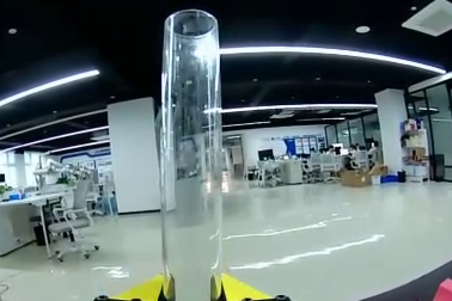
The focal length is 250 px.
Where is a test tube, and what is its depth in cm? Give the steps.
Pixel: (189, 133)
Edge pixels: (160, 171), (220, 171)
Span in pixels = 220 - 160 = 60 px
True span ≈ 2.2 cm
Depth = focal length × true span / span in pixels = 250 × 2.2 / 60 = 9.2 cm
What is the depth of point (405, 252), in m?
1.747
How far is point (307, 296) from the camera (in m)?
1.535
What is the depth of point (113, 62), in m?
3.595
